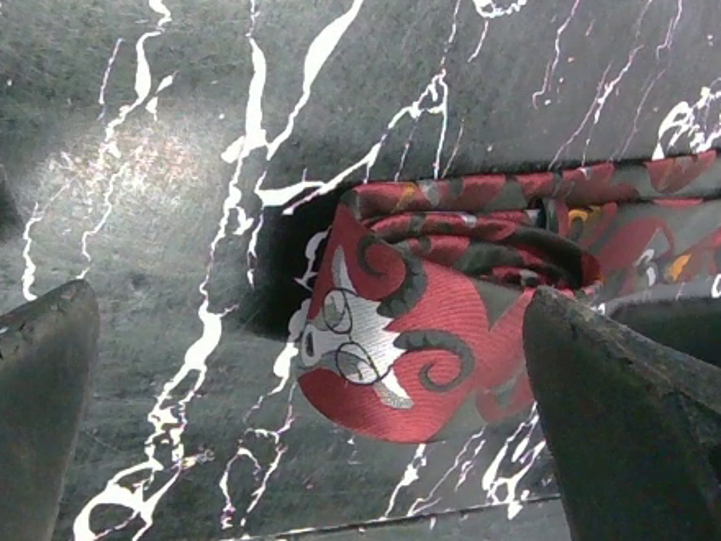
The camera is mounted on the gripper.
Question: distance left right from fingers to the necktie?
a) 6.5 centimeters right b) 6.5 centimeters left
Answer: a

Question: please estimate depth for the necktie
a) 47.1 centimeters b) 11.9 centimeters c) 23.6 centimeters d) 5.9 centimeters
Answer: c

